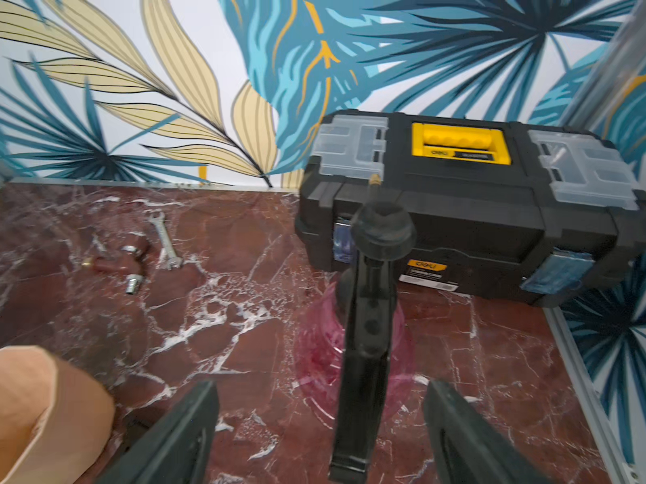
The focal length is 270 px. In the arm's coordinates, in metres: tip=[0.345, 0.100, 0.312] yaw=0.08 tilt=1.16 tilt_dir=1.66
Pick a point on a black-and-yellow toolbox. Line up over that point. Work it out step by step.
Black-and-yellow toolbox: pixel (527, 204)
Going straight down, the gripper lands at: (326, 455)
Offset right in the image ≈ 0.229 m
Offset up in the image ≈ 0.204 m
Image right, in the arm's axes = (cos(yaw), sin(yaw)) = (cos(0.08), sin(0.08)) = (0.997, 0.080)
Image up, in the arm's axes = (-sin(yaw), cos(yaw)) = (-0.080, 0.997)
Move = offset right × image right + offset up × image up = 0.229 × (0.997, 0.080) + 0.204 × (-0.080, 0.997) = (0.212, 0.222) m
New position = tip + move = (0.345, 0.100) + (0.212, 0.222) = (0.557, 0.322) m
Length of the move = √(0.212² + 0.222²) = 0.307 m
Lined up before moving (within 0.02 m)? 0.307 ≥ 0.02, so no
